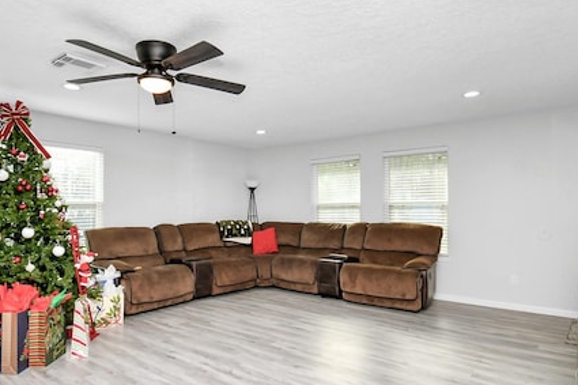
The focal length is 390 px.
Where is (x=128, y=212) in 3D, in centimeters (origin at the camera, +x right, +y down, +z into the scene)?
(-224, 28, 510)

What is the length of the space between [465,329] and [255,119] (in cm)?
321

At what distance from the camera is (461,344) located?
3.50 m

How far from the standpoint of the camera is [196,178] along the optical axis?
20.2 ft

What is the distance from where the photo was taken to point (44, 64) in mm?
2817

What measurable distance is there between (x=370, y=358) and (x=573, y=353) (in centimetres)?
168

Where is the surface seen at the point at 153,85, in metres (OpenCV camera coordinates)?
(-0.90, -0.71, 2.48)

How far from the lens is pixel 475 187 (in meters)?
5.13

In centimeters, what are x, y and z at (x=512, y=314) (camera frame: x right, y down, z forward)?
(244, 137, 458)

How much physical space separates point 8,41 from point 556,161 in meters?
5.35

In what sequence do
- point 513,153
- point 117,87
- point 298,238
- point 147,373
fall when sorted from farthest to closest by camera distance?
1. point 298,238
2. point 513,153
3. point 117,87
4. point 147,373

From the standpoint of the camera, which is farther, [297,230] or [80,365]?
[297,230]

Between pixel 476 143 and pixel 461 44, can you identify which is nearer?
pixel 461 44

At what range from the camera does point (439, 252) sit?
532 cm

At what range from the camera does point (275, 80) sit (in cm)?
342

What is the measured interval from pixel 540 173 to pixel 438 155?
3.65 ft

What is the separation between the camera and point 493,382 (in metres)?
2.73

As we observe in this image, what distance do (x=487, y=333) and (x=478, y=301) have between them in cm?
129

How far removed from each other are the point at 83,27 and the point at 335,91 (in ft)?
7.47

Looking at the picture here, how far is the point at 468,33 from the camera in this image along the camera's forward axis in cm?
263

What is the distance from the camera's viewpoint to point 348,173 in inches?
243

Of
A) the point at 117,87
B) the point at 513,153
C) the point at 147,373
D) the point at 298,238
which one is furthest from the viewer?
the point at 298,238

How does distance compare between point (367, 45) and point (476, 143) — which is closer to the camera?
point (367, 45)
